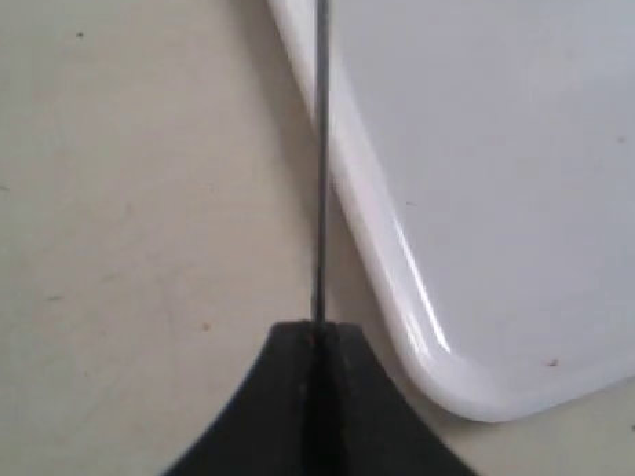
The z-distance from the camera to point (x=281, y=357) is 4.0 in.
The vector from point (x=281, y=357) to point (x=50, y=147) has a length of 7.1 in.
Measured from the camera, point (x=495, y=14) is 10.3 in away.
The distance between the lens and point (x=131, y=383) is 9.0 in.
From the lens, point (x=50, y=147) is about 9.8 in away.
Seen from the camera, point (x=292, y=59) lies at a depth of 9.8 in.
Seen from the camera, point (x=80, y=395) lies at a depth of 9.0 in.
